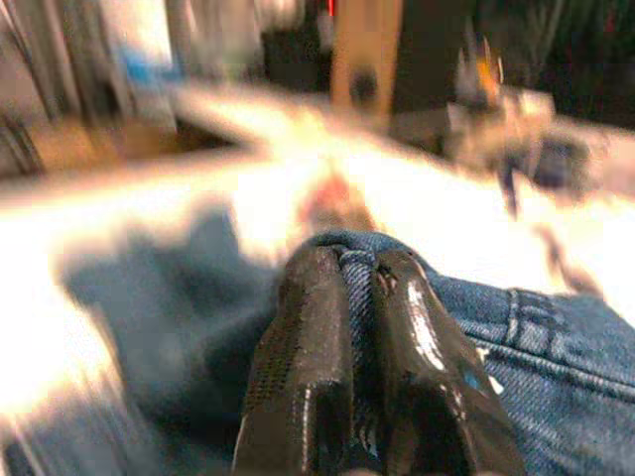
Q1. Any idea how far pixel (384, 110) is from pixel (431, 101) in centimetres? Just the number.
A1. 13

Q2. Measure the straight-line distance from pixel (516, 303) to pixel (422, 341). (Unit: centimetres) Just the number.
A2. 6

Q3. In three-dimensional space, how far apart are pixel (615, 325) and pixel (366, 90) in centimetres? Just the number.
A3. 91

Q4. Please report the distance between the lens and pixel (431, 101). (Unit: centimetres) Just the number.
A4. 96

